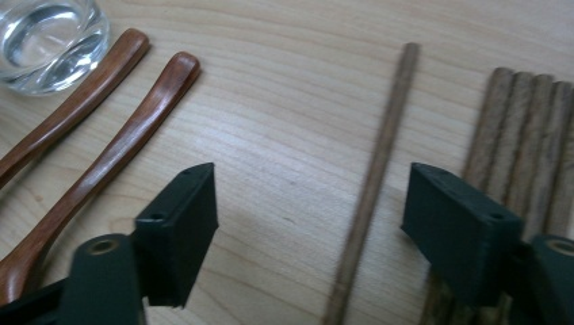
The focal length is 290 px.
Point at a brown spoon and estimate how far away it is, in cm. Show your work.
Pixel: (127, 50)
Edge pixels: (63, 102), (81, 119)
Size in the image = √((81 - 63)² + (119 - 102)²) = 25 px
Physical size ≈ 1.2 cm
Depth = focal length · physical size / size in the image = 290 · 1.2 / 25 = 13.9 cm
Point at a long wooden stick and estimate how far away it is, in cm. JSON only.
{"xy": [408, 65], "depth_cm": 13.4}
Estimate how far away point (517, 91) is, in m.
0.116
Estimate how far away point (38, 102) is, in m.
0.152
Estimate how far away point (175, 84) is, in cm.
13.9
